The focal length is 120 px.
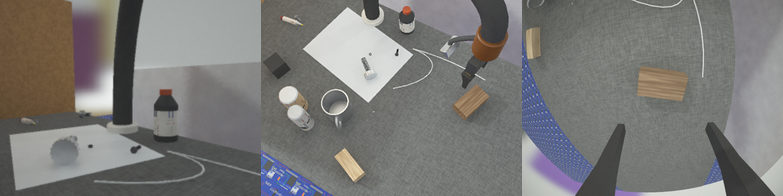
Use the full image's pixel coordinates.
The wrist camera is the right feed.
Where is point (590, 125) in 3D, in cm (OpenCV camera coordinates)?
(-24.1, 10.7, 39.8)

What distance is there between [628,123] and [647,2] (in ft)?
1.18

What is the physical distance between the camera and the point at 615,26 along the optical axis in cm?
23.6

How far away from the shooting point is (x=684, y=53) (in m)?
0.27

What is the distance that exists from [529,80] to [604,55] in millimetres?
2180

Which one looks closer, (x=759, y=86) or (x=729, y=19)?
(x=729, y=19)

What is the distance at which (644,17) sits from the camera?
8.88 inches

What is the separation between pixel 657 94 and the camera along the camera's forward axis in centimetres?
27.4

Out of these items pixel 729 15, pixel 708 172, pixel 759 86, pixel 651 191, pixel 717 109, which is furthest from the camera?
pixel 651 191

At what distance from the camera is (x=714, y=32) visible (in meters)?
0.23

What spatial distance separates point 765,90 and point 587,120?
81.3cm

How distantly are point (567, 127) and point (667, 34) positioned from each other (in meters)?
0.54

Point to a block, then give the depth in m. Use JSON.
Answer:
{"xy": [661, 83], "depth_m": 0.261}

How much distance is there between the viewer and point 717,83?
30.1 cm

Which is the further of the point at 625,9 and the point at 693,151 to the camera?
the point at 693,151

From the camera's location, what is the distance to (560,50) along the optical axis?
0.26 metres

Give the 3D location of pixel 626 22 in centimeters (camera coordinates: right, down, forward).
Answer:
(-6.1, -18.0, 23.2)

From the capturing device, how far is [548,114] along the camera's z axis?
58.44 inches
